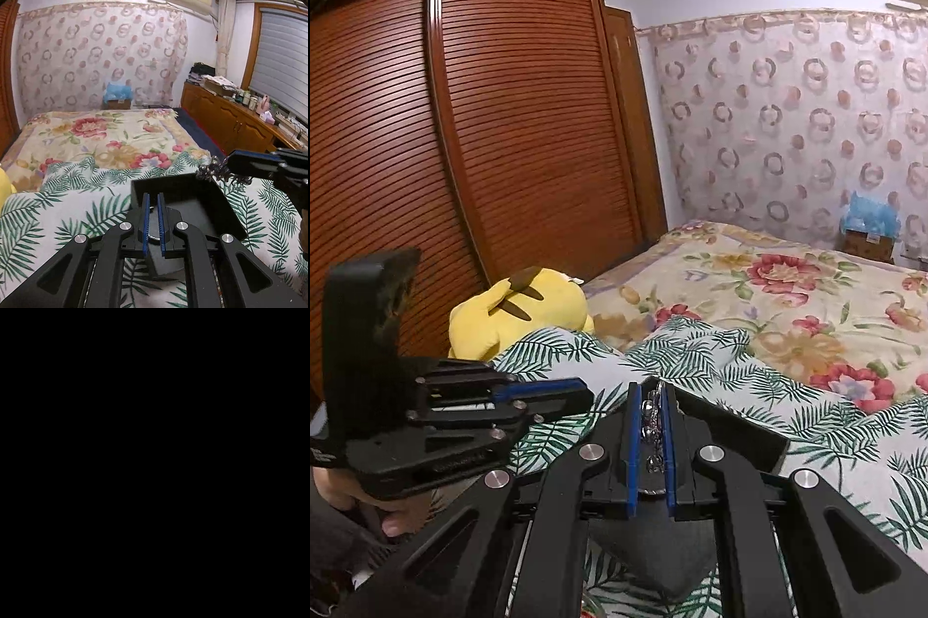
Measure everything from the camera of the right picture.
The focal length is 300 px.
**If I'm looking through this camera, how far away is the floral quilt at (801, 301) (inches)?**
31.9 in.

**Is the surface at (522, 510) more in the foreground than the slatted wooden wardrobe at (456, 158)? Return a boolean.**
True

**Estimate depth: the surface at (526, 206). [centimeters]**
93.4 cm.

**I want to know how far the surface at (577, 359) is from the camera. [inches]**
14.8 in.

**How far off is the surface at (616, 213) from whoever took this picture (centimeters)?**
124.3 cm.

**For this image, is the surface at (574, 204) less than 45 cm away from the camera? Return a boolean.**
False

